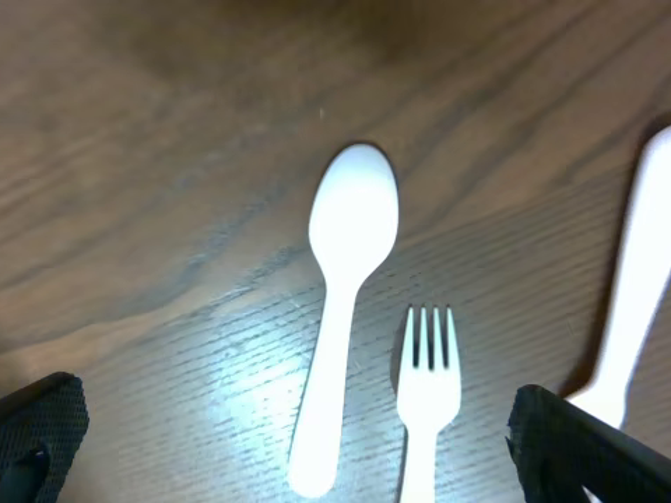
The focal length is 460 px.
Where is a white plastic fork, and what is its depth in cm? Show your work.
Position in the image: (429, 384)
Edge pixels: (397, 405), (459, 405)
Apparent span = 459 - 397 = 62 px
Actual span ≈ 2.5 cm
Depth = focal length * actual span / apparent span = 460 * 2.5 / 62 = 18.5 cm
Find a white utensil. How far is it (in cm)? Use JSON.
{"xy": [355, 203], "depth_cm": 17.1}
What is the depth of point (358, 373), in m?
0.198
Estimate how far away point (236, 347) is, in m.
0.199
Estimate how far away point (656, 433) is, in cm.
19.5
